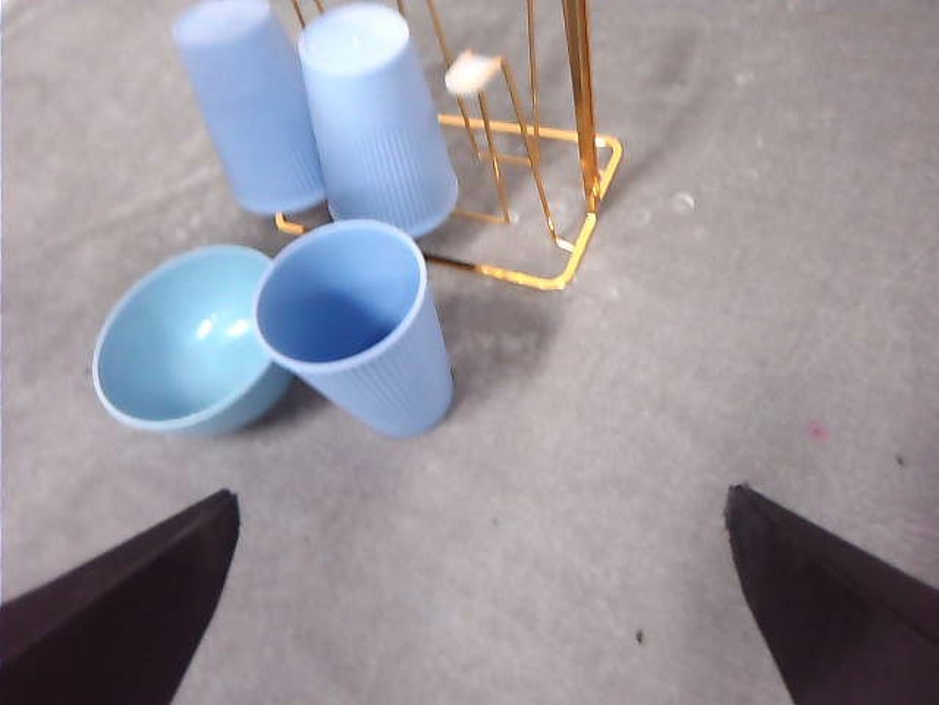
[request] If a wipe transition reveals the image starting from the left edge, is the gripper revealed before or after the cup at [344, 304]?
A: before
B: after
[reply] B
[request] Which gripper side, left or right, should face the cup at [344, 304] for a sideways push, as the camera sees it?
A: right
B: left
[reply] B
